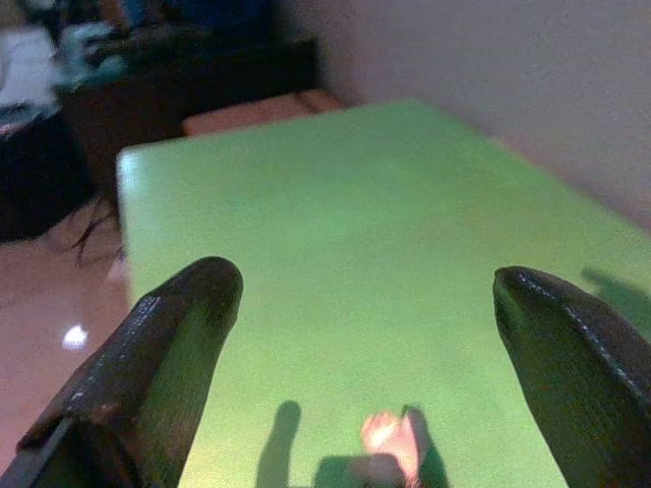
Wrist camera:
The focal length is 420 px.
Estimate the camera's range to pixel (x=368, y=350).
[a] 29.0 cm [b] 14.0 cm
[a]
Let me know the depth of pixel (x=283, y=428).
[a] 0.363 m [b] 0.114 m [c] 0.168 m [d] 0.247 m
[d]
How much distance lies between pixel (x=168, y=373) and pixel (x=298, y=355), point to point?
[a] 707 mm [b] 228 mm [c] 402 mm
[b]
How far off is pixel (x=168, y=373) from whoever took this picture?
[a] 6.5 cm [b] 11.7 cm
[a]
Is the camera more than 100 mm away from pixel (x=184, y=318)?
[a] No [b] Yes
[a]
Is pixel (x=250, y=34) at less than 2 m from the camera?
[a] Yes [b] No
[a]
